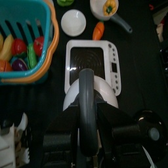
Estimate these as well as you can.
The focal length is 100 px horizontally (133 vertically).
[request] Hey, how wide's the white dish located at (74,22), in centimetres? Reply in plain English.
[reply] The white dish located at (74,22) is approximately 10 cm in width.
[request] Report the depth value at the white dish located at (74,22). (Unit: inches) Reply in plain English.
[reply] The distance from the camera to the white dish located at (74,22) is 16 in.
